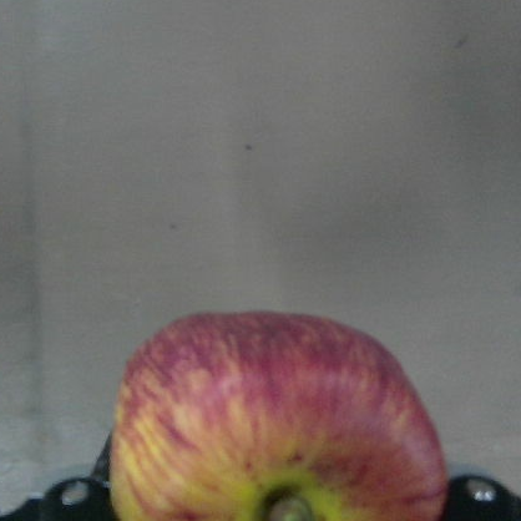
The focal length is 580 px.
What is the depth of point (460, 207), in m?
0.25
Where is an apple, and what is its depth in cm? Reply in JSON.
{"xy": [278, 423], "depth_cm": 9.9}
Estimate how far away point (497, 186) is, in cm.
25.4
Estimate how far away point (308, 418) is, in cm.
10.0
